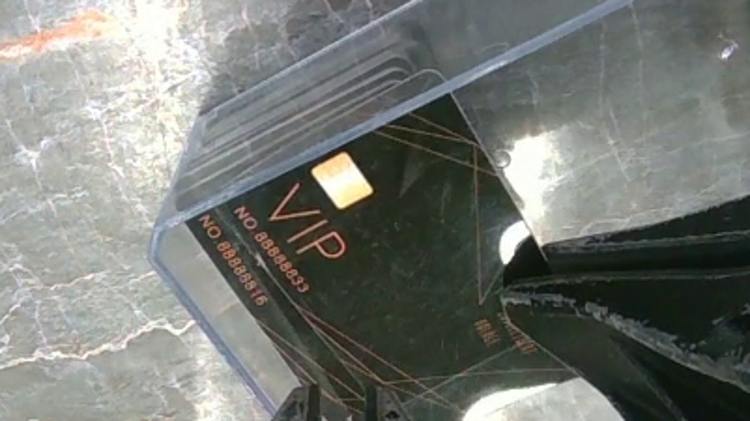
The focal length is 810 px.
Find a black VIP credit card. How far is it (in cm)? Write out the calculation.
Position in the image: (360, 247)
Edges: (277, 346), (527, 227)
Apparent size = √((527 - 277)² + (346 - 227)²) = 277 px
Real size ≈ 6.2 cm
Distance from the camera = focal length · real size / apparent size = 810 · 6.2 / 277 = 18.1 cm
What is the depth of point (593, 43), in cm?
19.7
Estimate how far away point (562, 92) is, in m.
0.203
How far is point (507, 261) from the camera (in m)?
0.179
